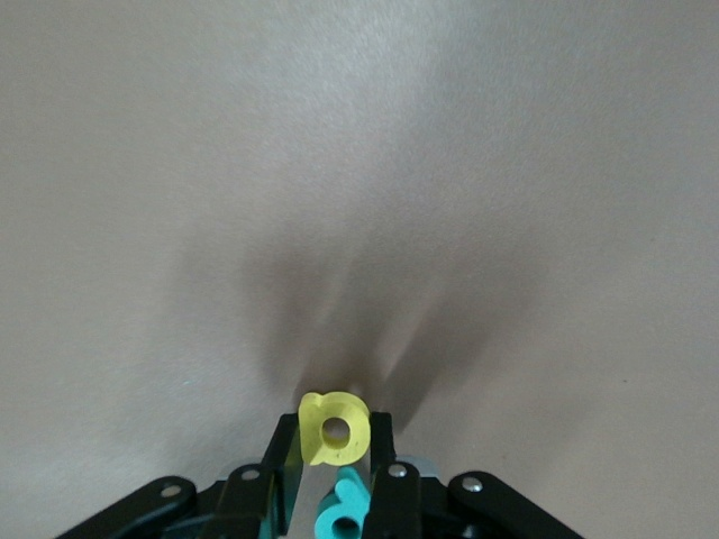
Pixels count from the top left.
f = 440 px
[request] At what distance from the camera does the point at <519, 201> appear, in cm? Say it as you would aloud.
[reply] Fifteen centimetres
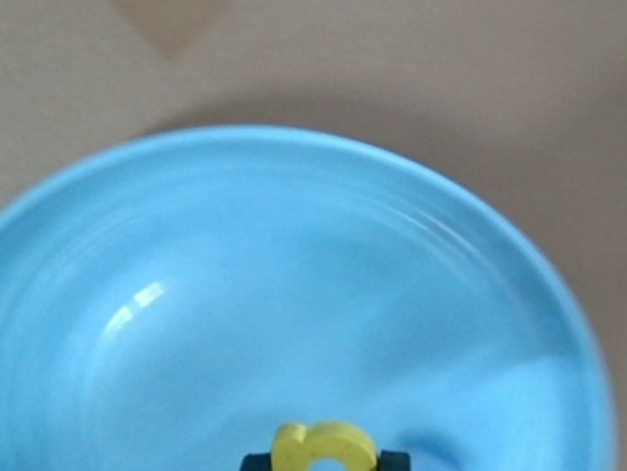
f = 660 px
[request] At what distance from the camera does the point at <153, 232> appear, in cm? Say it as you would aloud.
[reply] Nineteen centimetres
